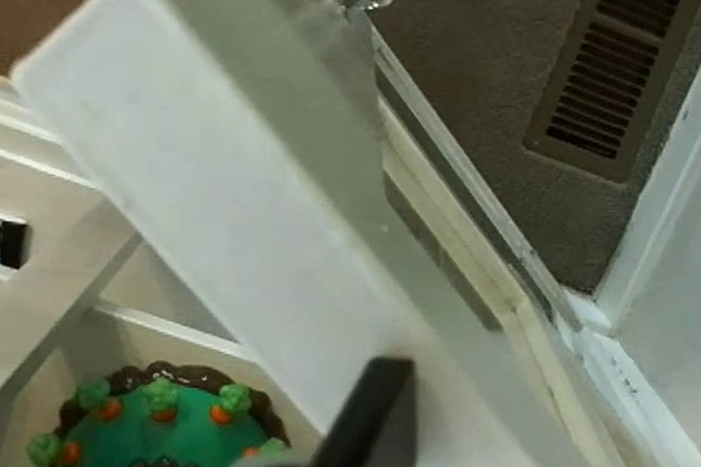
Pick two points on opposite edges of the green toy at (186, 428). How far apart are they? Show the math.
Actual span ~ 17.6 cm
Endpoints: (33, 439), (281, 422)
Span in pixels = sqrt((281 - 33)**2 + (439 - 422)**2) = 249 px
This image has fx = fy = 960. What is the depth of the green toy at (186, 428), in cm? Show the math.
Distance from the camera = focal length * actual span / span in pixels = 960 * 17.6 / 249 = 67.9 cm
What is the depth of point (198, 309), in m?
1.028
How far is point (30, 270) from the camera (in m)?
0.669
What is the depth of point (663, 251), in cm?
112.3
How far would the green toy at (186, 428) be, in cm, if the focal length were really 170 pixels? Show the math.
Distance from the camera = focal length * actual span / span in pixels = 170 * 17.6 / 249 = 12.0 cm
